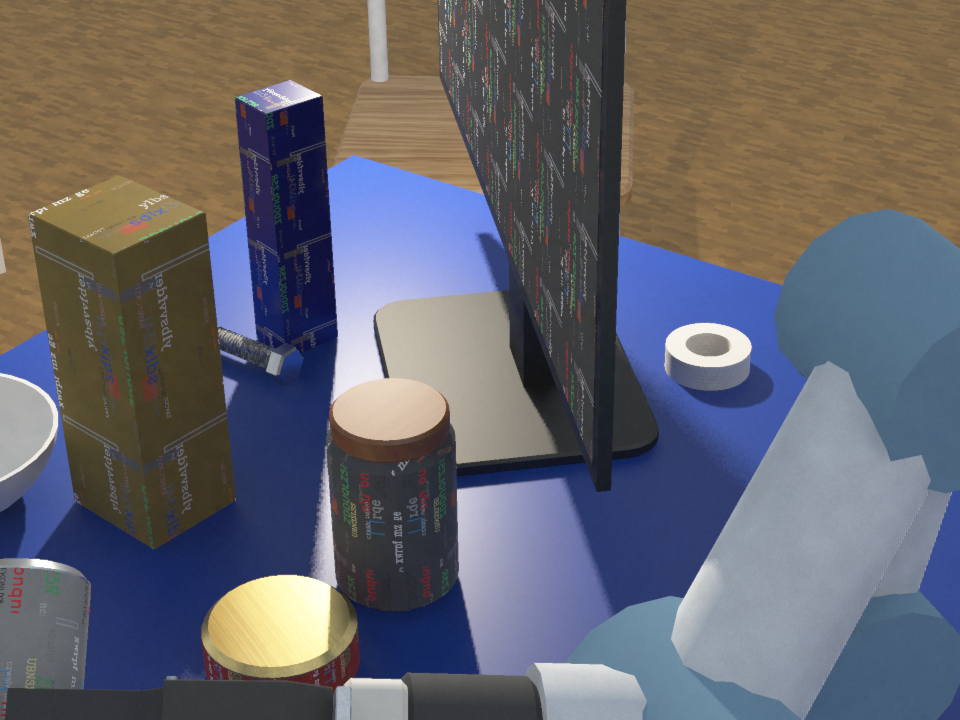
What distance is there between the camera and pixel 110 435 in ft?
3.476

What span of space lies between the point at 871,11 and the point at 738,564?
3.847 meters

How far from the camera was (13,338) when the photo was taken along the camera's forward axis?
3.094 metres

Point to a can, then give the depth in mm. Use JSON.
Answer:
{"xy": [282, 633], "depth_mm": 961}

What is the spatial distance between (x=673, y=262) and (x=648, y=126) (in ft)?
8.126

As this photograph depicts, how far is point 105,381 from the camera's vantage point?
3.403 ft

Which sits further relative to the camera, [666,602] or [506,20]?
[506,20]

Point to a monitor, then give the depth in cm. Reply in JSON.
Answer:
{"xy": [555, 239], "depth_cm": 98.6}

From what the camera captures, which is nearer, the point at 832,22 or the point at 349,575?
the point at 349,575

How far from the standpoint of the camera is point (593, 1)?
830 millimetres

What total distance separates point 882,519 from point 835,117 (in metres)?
3.209

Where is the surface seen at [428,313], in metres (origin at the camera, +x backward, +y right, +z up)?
(-1.301, -0.038, 0.034)

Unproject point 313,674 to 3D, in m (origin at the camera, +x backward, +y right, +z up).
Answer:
(-0.943, -0.088, -0.167)

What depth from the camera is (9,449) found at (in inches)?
45.55

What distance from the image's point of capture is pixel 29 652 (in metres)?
0.702

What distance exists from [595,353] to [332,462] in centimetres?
17.4

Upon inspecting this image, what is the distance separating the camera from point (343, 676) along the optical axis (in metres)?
0.962

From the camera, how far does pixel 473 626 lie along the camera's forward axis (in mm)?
1018

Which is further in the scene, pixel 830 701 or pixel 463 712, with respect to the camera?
pixel 830 701
